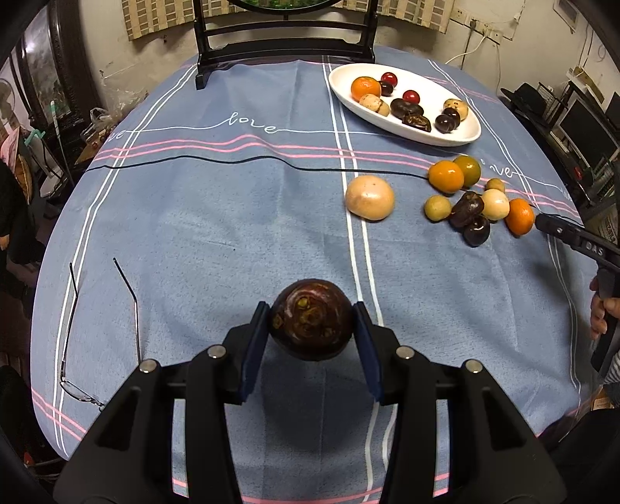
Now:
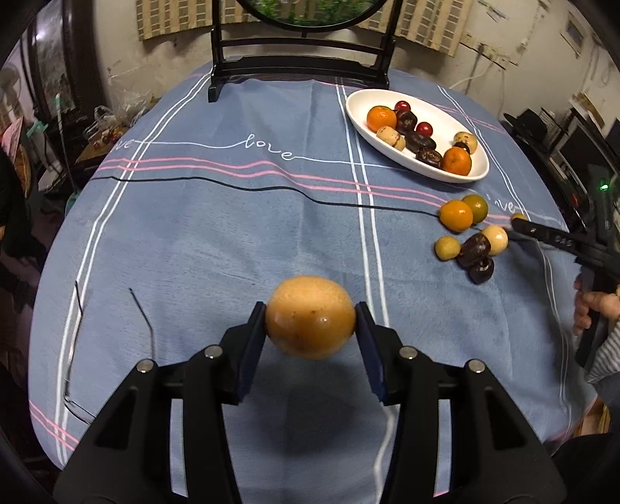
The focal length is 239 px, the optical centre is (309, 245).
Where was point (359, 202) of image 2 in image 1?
[342, 166]
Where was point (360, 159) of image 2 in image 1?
[344, 127]
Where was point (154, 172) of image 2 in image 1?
[143, 157]
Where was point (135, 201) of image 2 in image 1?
[126, 184]
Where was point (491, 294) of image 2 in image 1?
[489, 257]
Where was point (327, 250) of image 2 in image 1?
[308, 212]
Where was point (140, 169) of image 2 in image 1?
[131, 155]
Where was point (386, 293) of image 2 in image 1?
[371, 254]
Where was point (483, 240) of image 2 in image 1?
[475, 198]
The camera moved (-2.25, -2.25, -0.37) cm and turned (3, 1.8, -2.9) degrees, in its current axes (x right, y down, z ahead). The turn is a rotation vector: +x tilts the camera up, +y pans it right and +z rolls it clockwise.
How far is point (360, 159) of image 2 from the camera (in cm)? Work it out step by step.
Match in image 1: (344, 127)
Lens distortion: too large to triangulate
Estimated depth ≈ 29.3 cm
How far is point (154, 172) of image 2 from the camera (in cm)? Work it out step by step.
Match in image 1: (143, 157)
Lens distortion: too large to triangulate
Estimated depth ≈ 24.1 cm
